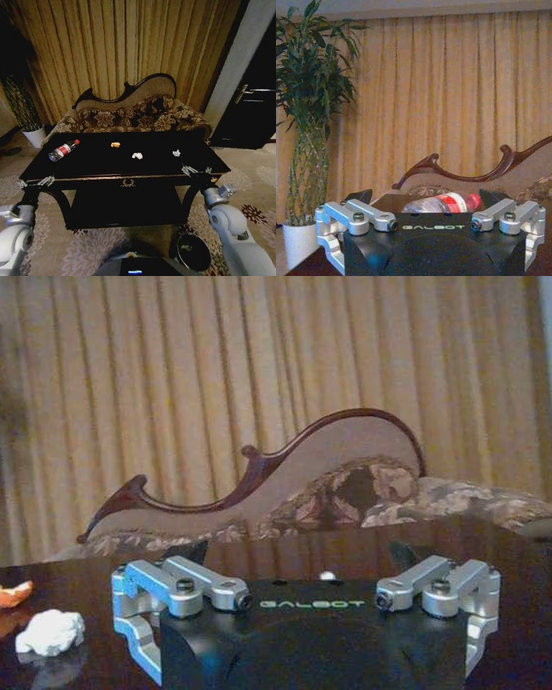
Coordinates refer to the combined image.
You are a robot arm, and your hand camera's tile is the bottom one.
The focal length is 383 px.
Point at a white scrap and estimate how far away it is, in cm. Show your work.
Pixel: (51, 632)
Edge pixels: (41, 612), (56, 656)
Apparent size = √((56 - 41)² + (656 - 612)²) = 46 px
Physical size ≈ 4.3 cm
Distance = focal length × physical size / apparent size = 383 × 4.3 / 46 = 35.8 cm
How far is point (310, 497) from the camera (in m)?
1.548
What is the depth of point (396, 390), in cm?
229.6
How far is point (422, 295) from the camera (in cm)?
226.6
